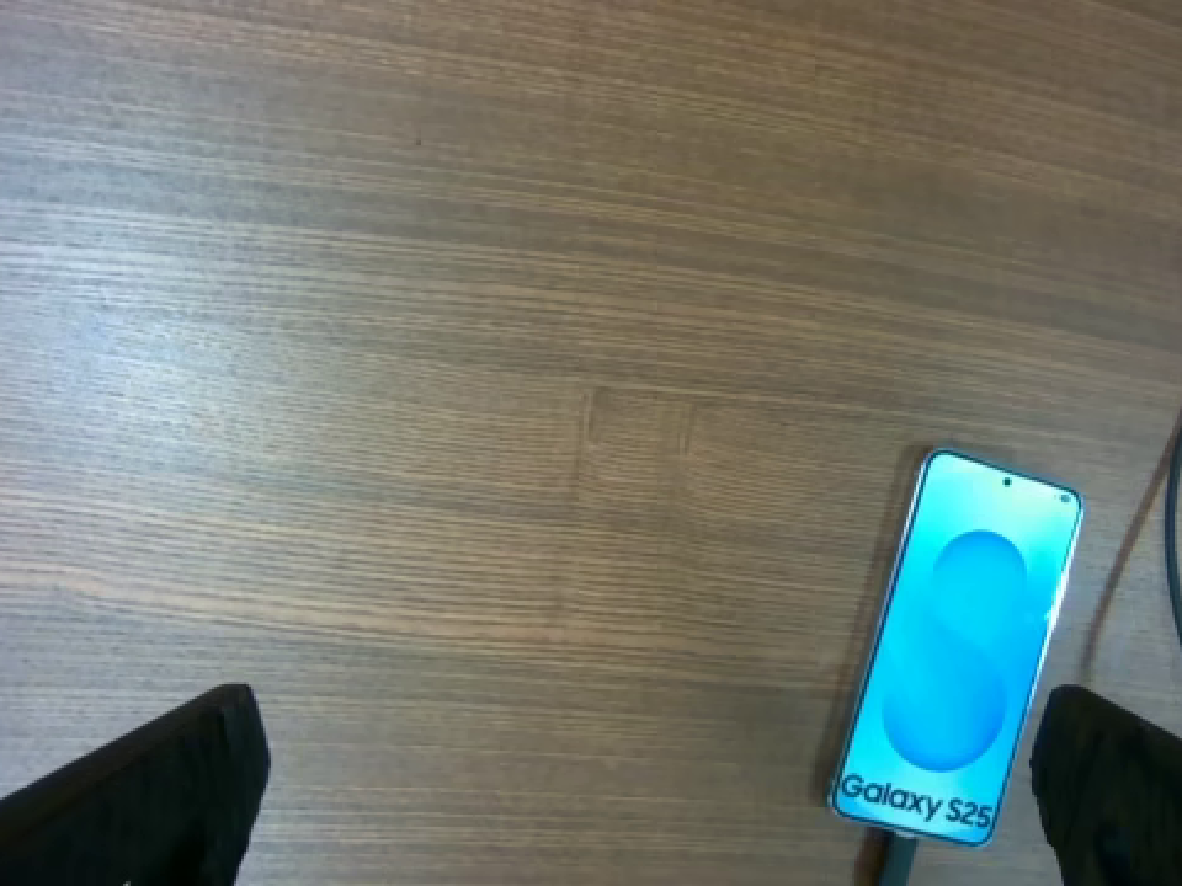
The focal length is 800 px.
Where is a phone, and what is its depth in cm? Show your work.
Pixel: (978, 582)
Edges: (907, 833), (1008, 470)
Size in pixels = √((1008 − 907)² + (833 − 470)²) = 377 px
True size ≈ 14.6 cm
Depth = focal length × true size / size in pixels = 800 × 14.6 / 377 = 31.0 cm
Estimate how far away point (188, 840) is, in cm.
8.1
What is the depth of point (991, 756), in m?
0.311
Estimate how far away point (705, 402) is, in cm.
30.0
